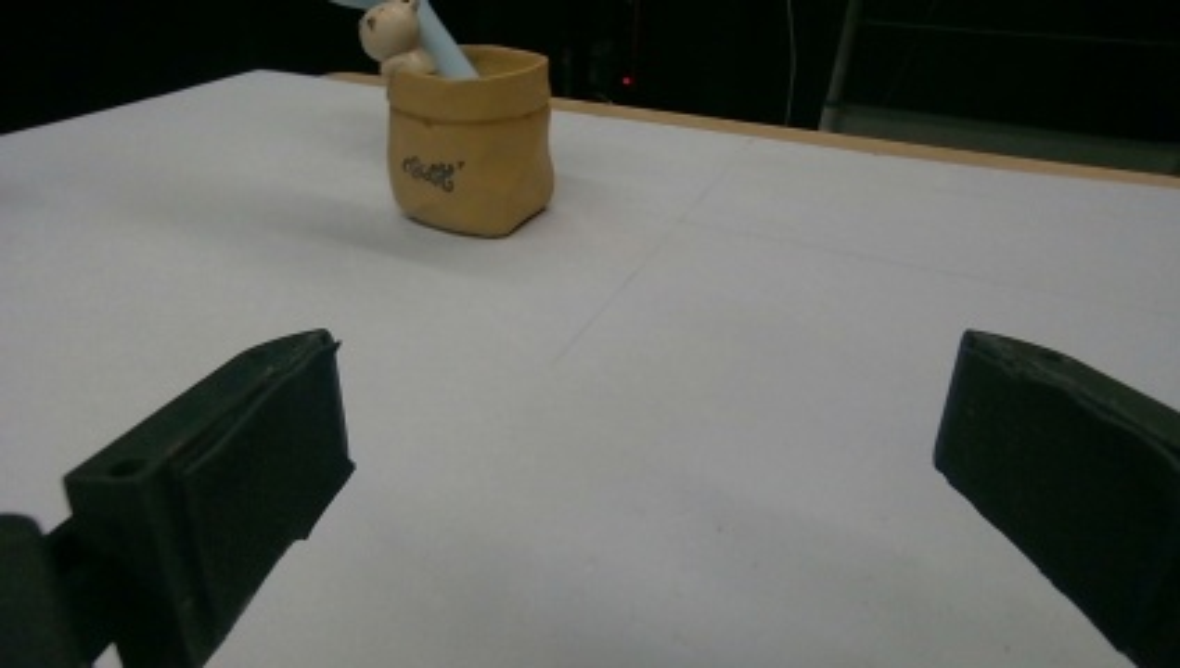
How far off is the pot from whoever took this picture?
27.5 cm
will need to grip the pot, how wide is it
7.8 cm
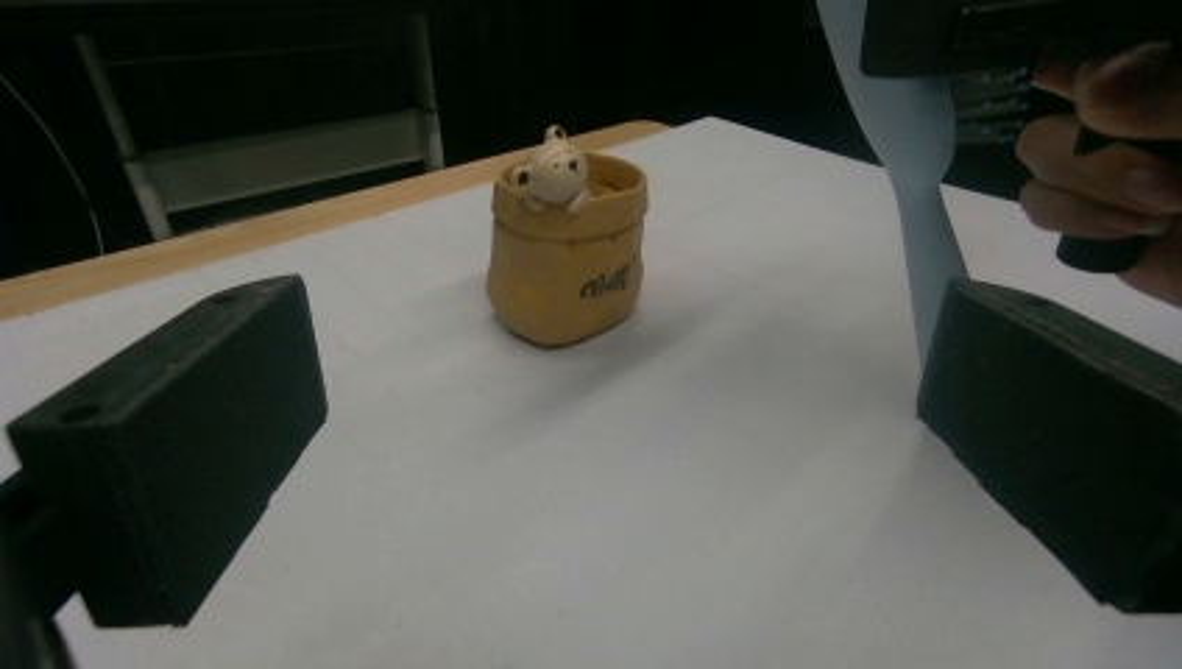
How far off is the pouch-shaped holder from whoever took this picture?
28.2 cm
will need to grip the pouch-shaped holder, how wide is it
7.3 cm
